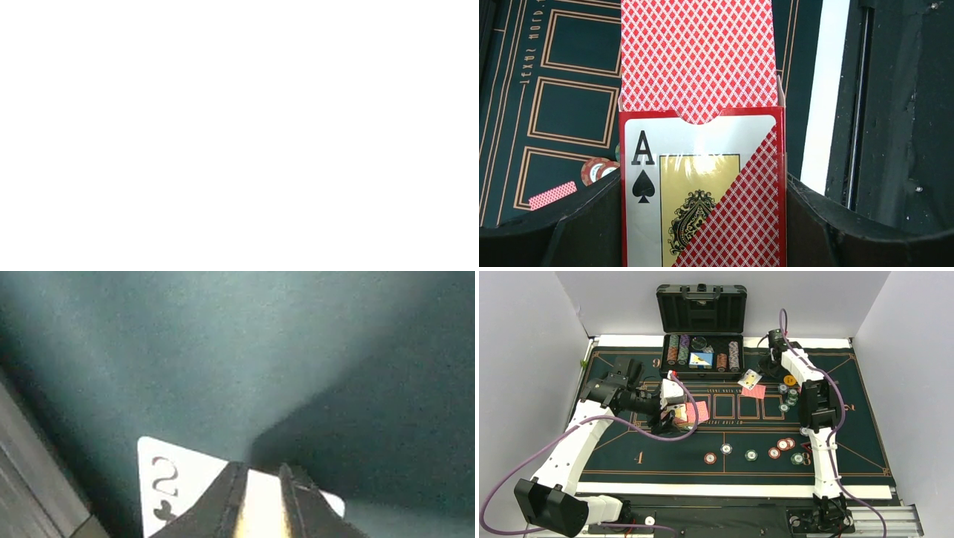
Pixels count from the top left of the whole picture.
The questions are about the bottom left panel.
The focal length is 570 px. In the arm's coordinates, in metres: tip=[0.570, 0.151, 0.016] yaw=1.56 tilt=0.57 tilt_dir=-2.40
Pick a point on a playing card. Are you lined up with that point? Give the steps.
Playing card: pixel (167, 480)
Where the gripper would land: (268, 469)
Offset right in the picture ≈ -0.032 m
Offset up in the picture ≈ -0.013 m
Picture right, in the arm's axes = (cos(yaw), sin(yaw)) = (cos(1.56), sin(1.56)) = (0.011, 1.000)
Picture up, in the arm's axes = (-sin(yaw), cos(yaw)) = (-1.000, 0.011)
Move = offset right × picture right + offset up × picture up = -0.032 × (0.011, 1.000) + (-0.013) × (-1.000, 0.011) = (0.013, -0.032) m
Goal = tip + move = (0.570, 0.151) + (0.013, -0.032) = (0.583, 0.119) m
Distance to move = √(0.013² + (-0.032)²) = 0.035 m
Lined up (within 0.02 m)? 0.035 ≥ 0.02, so no
